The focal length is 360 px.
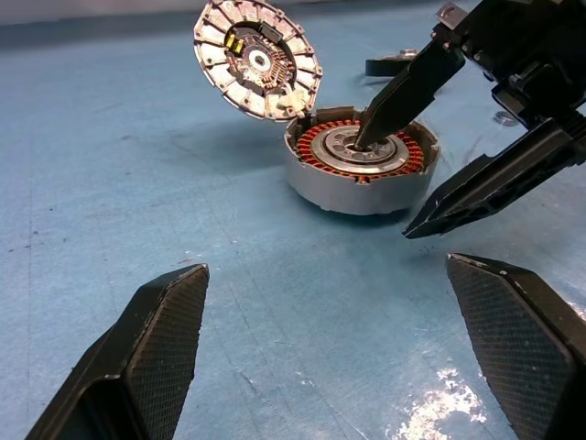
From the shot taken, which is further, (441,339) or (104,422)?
(441,339)

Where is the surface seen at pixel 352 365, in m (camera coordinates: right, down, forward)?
(0.025, 0.060, 0.151)

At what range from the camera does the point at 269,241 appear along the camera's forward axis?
7.89 inches

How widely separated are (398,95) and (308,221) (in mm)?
87

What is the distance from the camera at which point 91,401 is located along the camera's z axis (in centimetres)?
5.8

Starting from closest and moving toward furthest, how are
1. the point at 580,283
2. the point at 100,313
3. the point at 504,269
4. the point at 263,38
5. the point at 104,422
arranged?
the point at 104,422, the point at 504,269, the point at 100,313, the point at 580,283, the point at 263,38

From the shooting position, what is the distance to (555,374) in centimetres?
6.2

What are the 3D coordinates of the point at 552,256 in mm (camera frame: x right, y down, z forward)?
(145, 19, 200)

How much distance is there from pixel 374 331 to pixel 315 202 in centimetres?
8.2

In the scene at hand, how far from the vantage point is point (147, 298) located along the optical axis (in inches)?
3.08

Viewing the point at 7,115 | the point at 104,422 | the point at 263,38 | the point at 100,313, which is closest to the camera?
the point at 104,422

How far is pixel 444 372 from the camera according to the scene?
15.0 cm

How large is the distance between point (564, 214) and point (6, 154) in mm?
381

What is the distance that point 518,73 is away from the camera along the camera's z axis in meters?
0.16

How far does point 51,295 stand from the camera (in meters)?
0.17

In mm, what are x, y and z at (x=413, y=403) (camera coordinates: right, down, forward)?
(47, 72, 141)

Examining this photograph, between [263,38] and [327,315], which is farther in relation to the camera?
[263,38]

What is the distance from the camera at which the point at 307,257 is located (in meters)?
0.19

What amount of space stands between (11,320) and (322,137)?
0.19 metres

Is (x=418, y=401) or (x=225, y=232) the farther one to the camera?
(x=225, y=232)

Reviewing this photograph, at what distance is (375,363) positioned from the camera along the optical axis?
0.15m

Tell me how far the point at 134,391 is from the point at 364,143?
0.18 m

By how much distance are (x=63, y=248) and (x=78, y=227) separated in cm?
1.6
